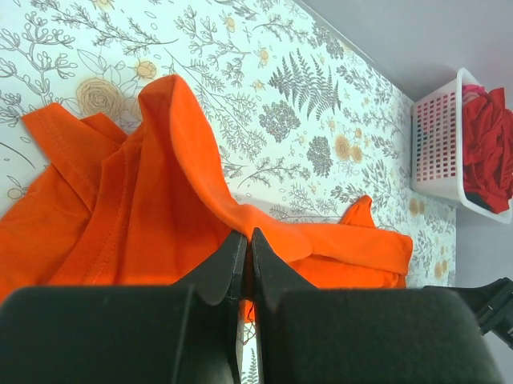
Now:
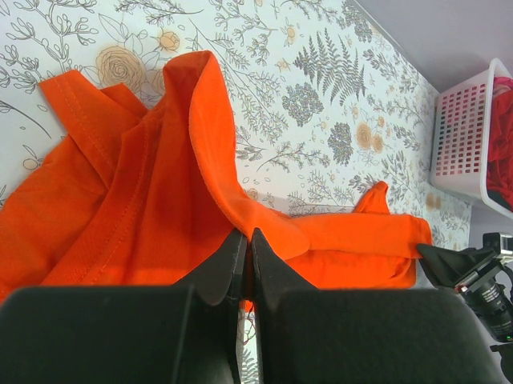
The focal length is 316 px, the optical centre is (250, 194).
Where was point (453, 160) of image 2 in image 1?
[431, 165]
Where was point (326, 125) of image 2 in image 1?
[304, 139]
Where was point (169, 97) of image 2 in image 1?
[146, 122]
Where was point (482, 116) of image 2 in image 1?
[454, 122]
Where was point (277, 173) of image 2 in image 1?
[258, 188]
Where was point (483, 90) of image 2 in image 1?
[453, 98]
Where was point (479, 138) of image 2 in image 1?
[453, 144]
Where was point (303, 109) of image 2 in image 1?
[280, 125]
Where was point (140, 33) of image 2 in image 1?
[118, 64]
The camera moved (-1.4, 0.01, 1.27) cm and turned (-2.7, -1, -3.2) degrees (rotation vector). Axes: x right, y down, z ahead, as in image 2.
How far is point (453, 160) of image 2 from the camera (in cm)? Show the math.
In image 1: (431, 165)
Lens distortion: small
Without the rotation = (431, 165) rotated by (2.7, 1, 3.2) degrees = (441, 160)
Disparity in x = 441 - 453 = -12 px
Pixels from centre = 441 - 250 = 191 px
Depth = (focal length * move right - pixels from centre * move ahead) / disparity = (316 * (-1.4) - 191 * 1.27) / (-12) = (-442.4 - 242.57) / (-12) = -684.97 / (-12) = 57.1 cm
